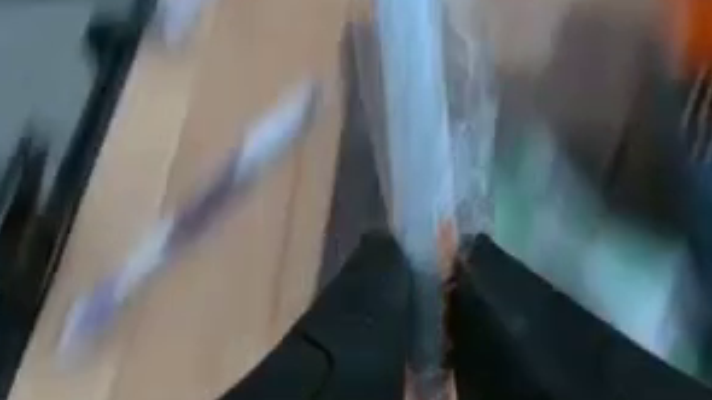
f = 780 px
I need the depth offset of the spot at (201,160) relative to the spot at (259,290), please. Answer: 5.7 cm
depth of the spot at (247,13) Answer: 49.7 cm
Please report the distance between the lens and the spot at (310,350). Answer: 7.1 cm
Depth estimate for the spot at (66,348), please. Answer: 35.2 cm
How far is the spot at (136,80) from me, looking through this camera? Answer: 46.7 cm
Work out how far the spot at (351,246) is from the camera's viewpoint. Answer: 36.9 cm
